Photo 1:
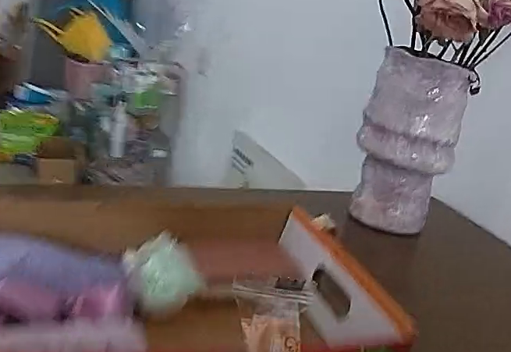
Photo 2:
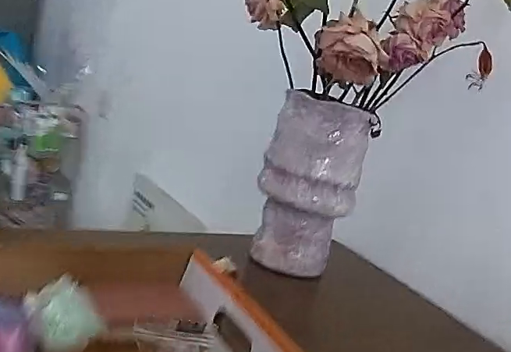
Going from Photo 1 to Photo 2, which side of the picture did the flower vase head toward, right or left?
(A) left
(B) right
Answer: A
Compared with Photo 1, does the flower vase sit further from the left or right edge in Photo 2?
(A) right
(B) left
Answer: A
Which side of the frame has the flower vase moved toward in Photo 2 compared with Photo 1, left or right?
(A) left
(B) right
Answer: A
